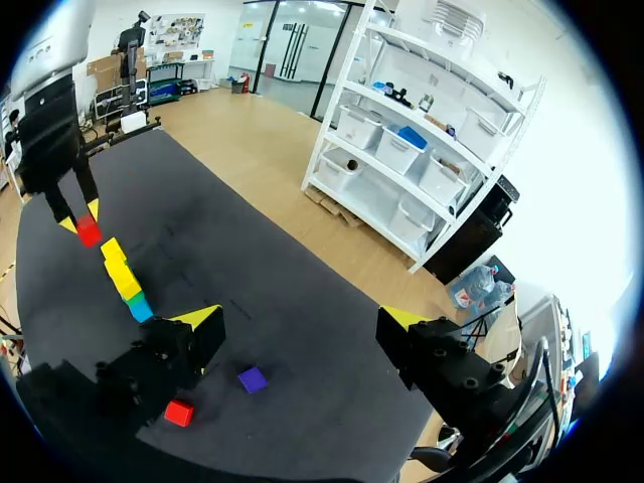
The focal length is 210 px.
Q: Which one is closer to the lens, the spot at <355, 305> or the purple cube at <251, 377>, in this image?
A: Should be the purple cube at <251, 377>.
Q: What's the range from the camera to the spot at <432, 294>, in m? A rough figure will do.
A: Maybe 1.39 meters.
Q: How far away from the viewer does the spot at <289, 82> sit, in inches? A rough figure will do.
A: Its depth is about 115 inches.
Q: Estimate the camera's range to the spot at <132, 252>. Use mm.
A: Around 304 millimeters.
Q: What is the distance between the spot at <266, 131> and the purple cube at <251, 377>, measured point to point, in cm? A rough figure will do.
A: approx 257 centimeters
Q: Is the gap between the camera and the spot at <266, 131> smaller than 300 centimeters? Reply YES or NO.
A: YES
